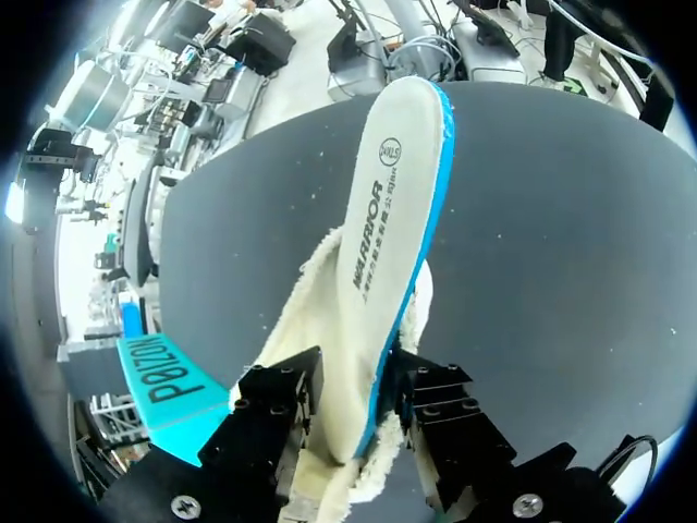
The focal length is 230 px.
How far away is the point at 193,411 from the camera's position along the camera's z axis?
211mm

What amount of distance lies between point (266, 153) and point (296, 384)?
26.0 centimetres

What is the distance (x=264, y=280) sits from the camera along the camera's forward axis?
23.2 centimetres

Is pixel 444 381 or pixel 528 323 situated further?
pixel 528 323

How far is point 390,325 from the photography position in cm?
8.8

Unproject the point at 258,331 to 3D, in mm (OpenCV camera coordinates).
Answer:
(-109, 72, 238)

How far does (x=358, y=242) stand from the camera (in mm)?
106

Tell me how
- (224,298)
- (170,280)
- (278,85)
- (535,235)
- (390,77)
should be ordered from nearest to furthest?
(535,235) < (224,298) < (170,280) < (390,77) < (278,85)

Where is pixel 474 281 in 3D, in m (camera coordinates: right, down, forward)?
(0.080, 0.009, 0.141)

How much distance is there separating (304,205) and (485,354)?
0.645 ft

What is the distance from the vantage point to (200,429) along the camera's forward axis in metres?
0.209

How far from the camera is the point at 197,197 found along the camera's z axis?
333 millimetres

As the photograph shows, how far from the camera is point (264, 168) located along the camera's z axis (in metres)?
0.240

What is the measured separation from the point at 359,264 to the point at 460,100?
165mm

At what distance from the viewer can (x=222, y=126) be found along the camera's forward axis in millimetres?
1548

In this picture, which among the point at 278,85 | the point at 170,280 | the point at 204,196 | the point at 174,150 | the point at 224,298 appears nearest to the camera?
the point at 224,298

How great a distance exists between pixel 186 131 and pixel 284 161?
3.059 m

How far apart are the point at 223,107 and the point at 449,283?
1.978 meters

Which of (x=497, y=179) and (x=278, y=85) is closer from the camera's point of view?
(x=497, y=179)

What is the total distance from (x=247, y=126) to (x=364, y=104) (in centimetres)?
176.3

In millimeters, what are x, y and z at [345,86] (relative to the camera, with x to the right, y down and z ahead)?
(-36, -720, 705)

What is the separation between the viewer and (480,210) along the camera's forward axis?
138mm
